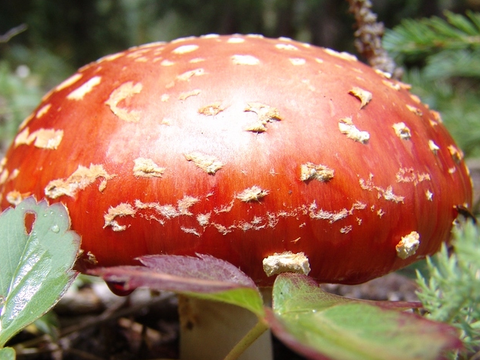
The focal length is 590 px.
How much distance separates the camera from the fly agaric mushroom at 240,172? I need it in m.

The fly agaric mushroom at 240,172 sits about 0.135 m away.

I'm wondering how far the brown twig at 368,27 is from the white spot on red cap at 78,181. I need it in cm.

Approximately 12.0 cm.

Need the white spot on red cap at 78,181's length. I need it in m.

I'd say 0.017 m.

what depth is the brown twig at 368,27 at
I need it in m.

I'd estimate 0.201 m.

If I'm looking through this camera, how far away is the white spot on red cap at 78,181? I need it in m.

0.143 m.

